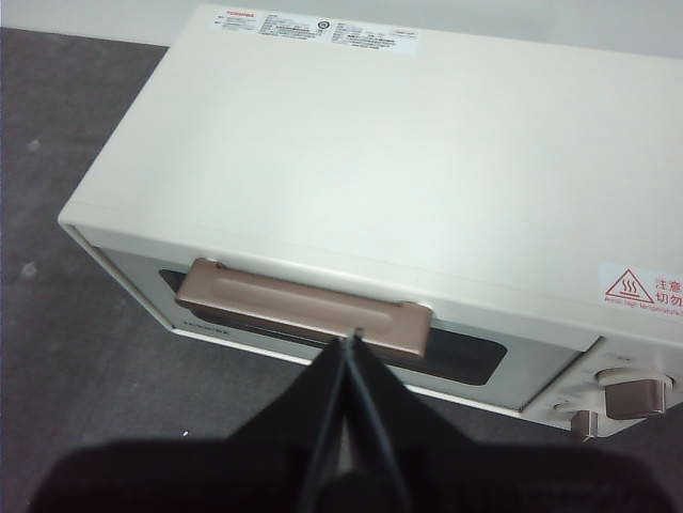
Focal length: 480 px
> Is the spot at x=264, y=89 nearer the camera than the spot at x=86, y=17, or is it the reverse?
The spot at x=264, y=89
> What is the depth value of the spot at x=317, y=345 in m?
0.357 m
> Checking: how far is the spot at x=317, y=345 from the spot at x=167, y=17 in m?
0.488 m
